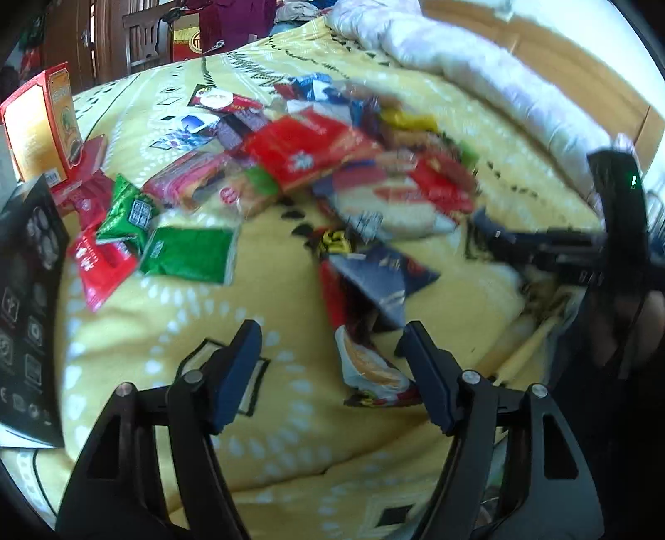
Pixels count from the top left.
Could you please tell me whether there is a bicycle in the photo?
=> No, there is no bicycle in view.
Find the distance between the spot at <295, 136> and the spot at <153, 358>. [mm] Leave out the unit.
=> 177
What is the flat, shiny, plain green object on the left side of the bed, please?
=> It is a small sealed packet.
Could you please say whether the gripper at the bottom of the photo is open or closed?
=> It is open.
